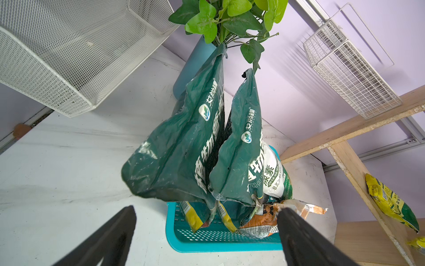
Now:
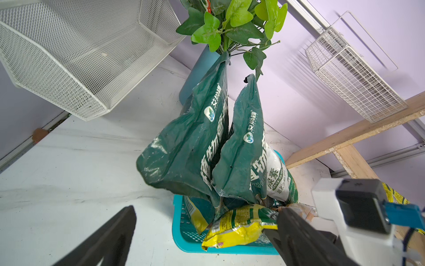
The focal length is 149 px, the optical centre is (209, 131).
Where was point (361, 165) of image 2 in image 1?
[353, 160]
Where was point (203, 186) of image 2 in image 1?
[197, 191]
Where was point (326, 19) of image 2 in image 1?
[325, 11]
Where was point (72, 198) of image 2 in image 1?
[59, 198]
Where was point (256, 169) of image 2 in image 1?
[253, 170]
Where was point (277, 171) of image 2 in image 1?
[273, 168]
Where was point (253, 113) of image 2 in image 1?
[251, 110]
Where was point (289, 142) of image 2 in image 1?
[284, 137]
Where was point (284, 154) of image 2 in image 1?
[278, 149]
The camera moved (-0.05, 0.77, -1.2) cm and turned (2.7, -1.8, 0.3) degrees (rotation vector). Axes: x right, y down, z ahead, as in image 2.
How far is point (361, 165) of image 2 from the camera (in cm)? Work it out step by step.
Same point in image 1: (353, 160)
Lens distortion: small
Corrected for the turn = (353, 160) rotated by (-2.7, 1.8, -0.3) degrees = (364, 168)
Disparity in x = 364 - 361 = 3 px, too small to triangulate
Depth by eye ≈ 52.4 cm
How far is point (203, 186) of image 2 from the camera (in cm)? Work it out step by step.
Same point in image 1: (197, 191)
Lens distortion: small
Corrected for the turn = (197, 191) rotated by (-2.7, 1.8, -0.3) degrees = (202, 199)
Disparity in y = 199 - 186 = 13 px
Pixels from centre = 199 - 131 = 68 px
Depth = (focal length · move down - pixels from centre · move ahead) / disparity = (149 · 0.77 - 68 · (-1.2)) / 13 = (114.73 - (-81.6)) / 13 = 196.33 / 13 = 15.1 cm
